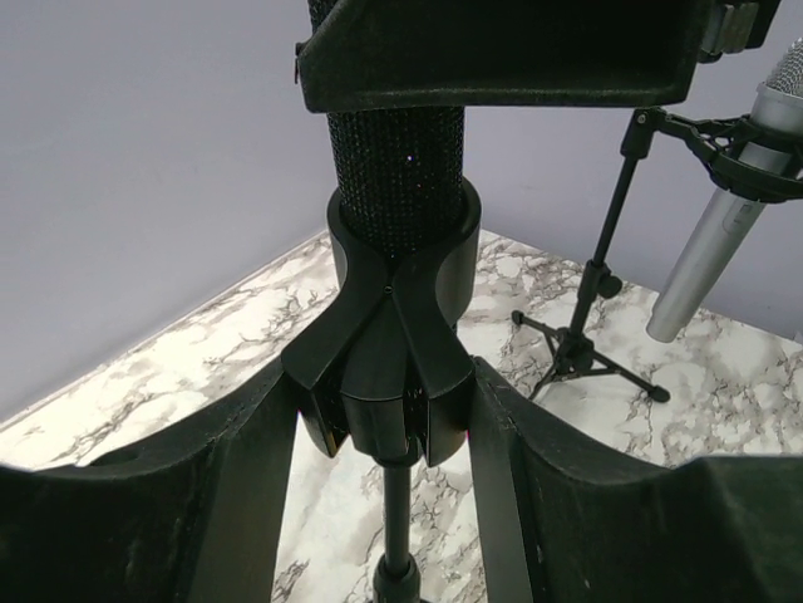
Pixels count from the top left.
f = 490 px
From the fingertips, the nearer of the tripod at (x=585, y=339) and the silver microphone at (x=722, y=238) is the silver microphone.
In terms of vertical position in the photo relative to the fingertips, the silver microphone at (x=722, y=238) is further up.
